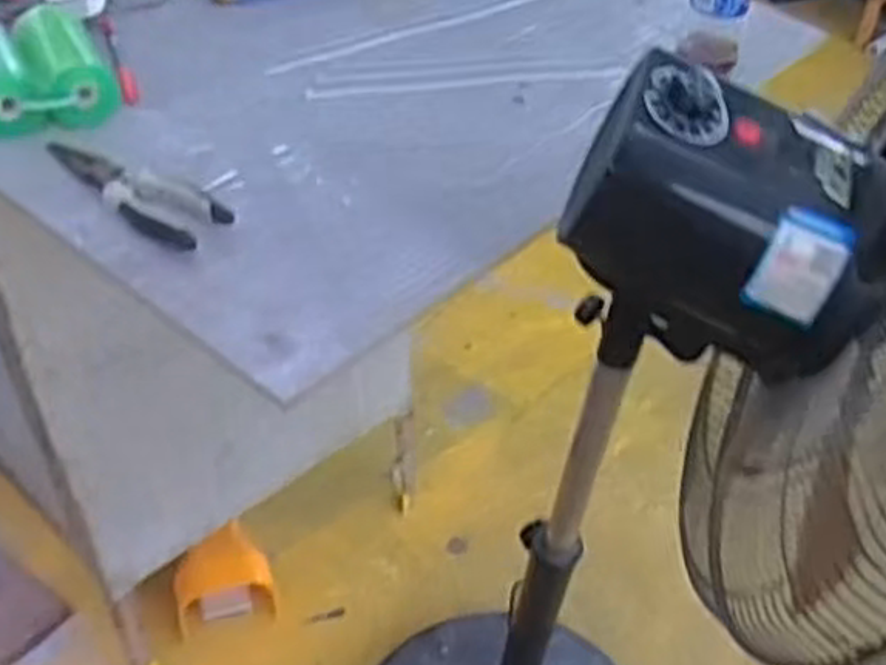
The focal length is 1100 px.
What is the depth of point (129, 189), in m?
0.864
